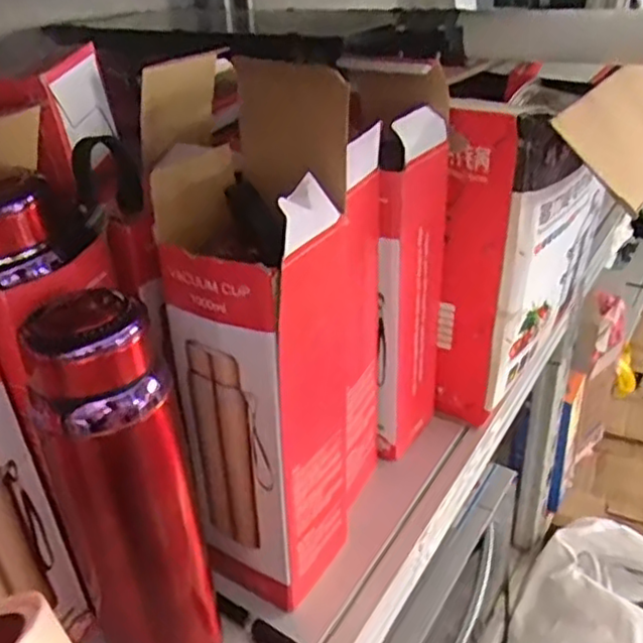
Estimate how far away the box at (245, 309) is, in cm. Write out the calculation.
Opposite edges: (255, 60), (248, 590)
Actual size ≈ 38.1 cm
Size in the image = √((255 − 248)² + (590 − 60)²) = 530 px
Focal length ≈ 680 px
Distance from the camera = focal length × actual size ÷ size in the image = 680 × 38.1 ÷ 530 = 48.9 cm
